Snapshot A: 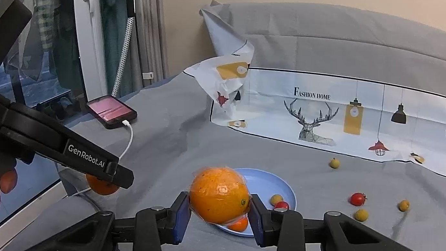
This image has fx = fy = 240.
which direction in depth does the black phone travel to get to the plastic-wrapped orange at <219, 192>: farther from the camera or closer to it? Closer.
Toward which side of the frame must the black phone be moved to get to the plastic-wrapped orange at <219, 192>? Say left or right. Right.
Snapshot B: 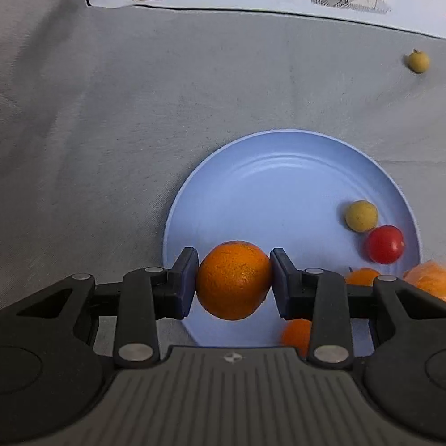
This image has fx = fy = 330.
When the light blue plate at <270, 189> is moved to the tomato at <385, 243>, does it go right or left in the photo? Right.
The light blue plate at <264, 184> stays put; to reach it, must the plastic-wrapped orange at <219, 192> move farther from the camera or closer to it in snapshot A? Farther.
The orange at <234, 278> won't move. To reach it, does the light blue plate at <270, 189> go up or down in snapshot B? Down.
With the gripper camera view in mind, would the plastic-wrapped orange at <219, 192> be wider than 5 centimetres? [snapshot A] No.
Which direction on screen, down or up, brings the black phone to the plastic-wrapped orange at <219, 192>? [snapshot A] Down.
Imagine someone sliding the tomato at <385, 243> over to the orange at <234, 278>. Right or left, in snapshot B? Left.
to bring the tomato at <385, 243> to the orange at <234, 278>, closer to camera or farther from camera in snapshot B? Closer.
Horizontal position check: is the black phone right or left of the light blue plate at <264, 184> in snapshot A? Left.
